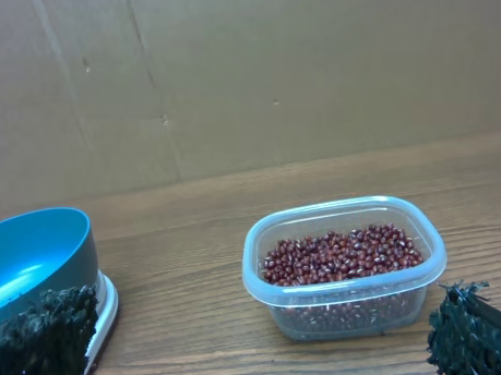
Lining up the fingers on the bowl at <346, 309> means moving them 57 millimetres right and 129 millimetres down.
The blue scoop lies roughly 394 millimetres from the fingertips.
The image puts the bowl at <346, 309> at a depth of 265 millimetres.
